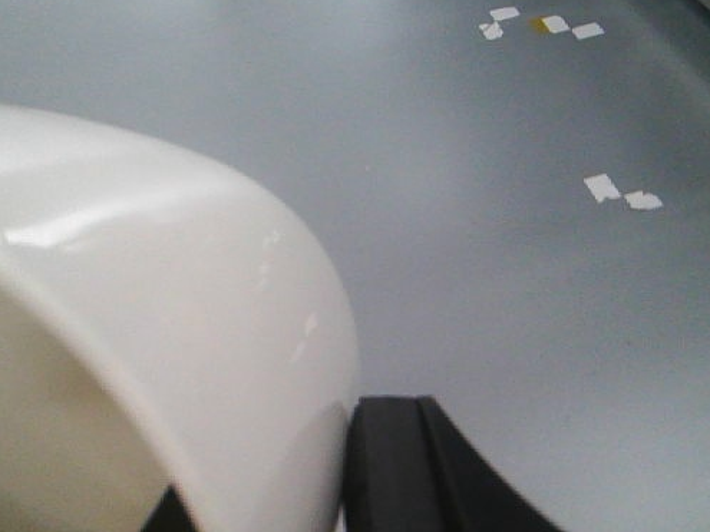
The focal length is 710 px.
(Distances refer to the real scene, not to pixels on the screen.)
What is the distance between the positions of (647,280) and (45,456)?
1237 millimetres

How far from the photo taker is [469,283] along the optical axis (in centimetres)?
130.4

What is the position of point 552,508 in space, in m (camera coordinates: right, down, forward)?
(0.262, 0.323, 0.976)

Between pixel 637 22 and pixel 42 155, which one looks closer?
pixel 42 155

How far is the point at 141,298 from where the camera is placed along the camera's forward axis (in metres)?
0.082

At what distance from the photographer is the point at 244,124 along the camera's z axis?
1635 mm

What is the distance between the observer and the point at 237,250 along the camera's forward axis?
0.337 feet

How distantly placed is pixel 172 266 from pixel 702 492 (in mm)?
1131

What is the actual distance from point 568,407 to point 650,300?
0.248 meters

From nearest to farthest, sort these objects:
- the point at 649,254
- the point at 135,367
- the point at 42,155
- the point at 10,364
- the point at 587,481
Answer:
the point at 135,367 < the point at 42,155 < the point at 10,364 < the point at 587,481 < the point at 649,254

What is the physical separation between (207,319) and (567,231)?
4.324ft

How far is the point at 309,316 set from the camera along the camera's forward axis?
0.369ft

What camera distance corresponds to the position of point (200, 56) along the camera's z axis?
1806mm

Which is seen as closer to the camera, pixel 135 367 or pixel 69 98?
pixel 135 367

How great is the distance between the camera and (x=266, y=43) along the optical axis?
5.902ft

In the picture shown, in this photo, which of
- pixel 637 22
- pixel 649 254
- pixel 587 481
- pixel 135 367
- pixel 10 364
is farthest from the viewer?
pixel 637 22

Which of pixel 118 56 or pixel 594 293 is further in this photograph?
pixel 118 56

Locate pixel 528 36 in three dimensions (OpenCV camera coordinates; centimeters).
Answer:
(39.8, -52.9, 166.6)

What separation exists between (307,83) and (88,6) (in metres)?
0.795

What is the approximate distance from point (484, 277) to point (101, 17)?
136.0 centimetres

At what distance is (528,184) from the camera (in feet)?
4.652

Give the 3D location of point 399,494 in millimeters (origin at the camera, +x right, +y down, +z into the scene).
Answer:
(6, 30, 95)

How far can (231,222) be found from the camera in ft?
0.347
